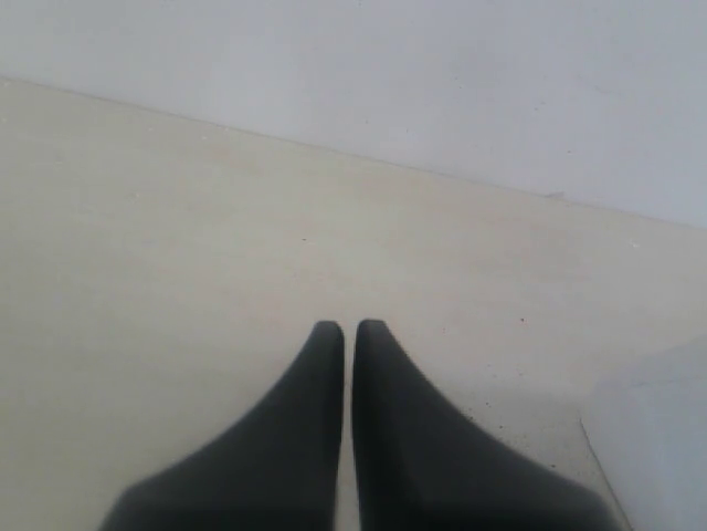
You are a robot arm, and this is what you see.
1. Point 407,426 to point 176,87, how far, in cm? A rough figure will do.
63
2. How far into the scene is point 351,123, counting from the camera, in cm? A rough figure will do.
66
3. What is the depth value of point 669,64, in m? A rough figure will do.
0.62
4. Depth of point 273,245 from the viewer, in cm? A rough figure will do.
48
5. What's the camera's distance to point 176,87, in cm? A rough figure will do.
63
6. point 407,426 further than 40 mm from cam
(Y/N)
Y
